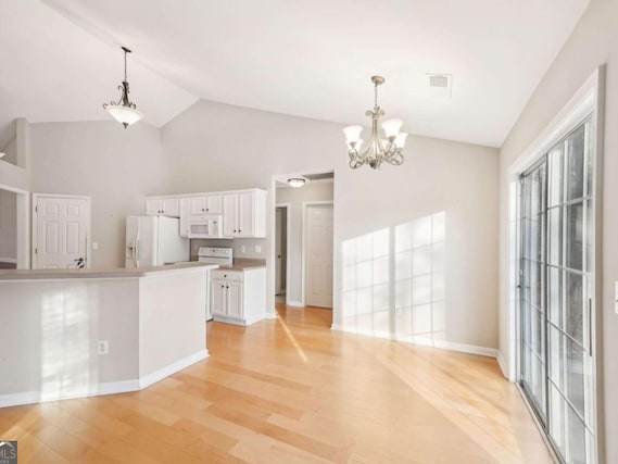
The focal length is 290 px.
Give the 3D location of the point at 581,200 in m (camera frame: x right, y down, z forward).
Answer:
(1.42, -0.16, 1.61)

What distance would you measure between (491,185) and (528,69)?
71.0 inches

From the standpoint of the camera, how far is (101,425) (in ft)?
6.60

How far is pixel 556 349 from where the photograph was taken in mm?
1994

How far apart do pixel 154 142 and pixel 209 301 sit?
11.8ft

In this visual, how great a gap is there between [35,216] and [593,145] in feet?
22.4

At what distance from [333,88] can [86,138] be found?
4859 mm

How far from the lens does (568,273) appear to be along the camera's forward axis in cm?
181

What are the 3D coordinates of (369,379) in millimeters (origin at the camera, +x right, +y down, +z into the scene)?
(573, 1414, 2842)

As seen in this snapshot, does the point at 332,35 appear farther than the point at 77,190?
No

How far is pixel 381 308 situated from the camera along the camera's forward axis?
13.1 ft

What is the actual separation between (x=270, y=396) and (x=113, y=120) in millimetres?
5710

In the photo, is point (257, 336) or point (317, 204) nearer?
point (257, 336)

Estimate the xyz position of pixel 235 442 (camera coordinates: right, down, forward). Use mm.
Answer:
(-490, 1384, 1907)

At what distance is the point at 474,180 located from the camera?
3.54m

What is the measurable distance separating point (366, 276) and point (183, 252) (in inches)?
135

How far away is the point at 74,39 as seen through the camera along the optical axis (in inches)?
134

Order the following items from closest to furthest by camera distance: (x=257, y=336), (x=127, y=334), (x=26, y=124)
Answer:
1. (x=127, y=334)
2. (x=257, y=336)
3. (x=26, y=124)

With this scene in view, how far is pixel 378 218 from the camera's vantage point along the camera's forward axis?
4027mm

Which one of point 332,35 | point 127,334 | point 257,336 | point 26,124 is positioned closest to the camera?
point 332,35

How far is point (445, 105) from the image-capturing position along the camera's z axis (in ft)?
8.71

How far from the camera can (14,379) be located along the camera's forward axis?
2229mm

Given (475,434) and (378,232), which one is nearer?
(475,434)
